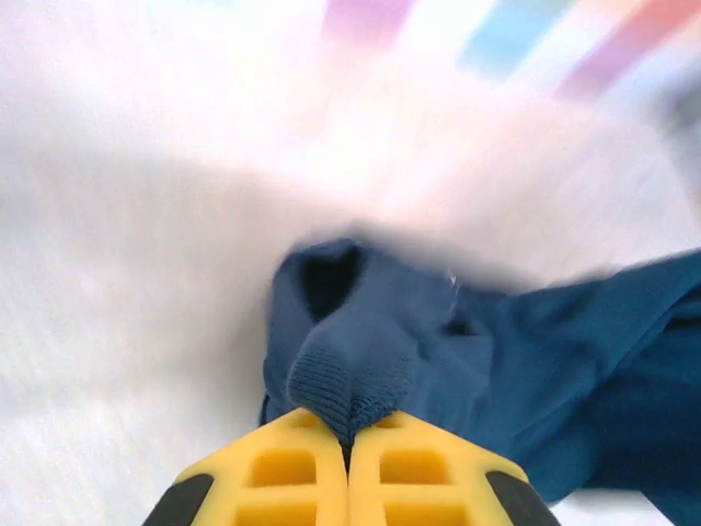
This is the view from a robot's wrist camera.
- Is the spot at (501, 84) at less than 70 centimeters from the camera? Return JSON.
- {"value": true}
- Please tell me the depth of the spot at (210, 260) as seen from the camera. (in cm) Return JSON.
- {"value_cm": 29.3}
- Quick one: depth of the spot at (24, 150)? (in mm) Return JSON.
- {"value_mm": 270}
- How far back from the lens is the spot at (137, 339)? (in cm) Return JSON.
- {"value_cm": 25.8}
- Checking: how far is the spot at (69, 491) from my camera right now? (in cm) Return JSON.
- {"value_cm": 22.0}
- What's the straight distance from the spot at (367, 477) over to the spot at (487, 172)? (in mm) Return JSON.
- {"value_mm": 420}
